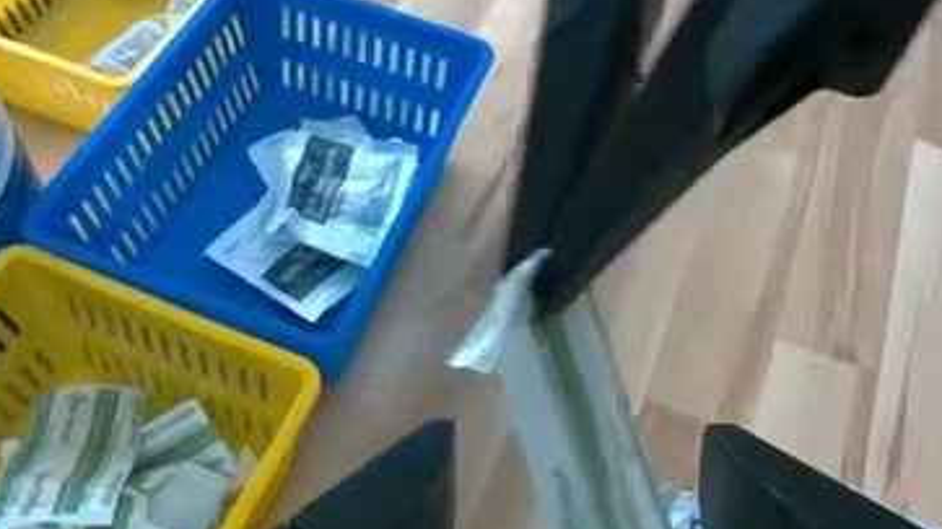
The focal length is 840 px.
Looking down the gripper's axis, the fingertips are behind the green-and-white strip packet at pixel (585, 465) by 2 cm.
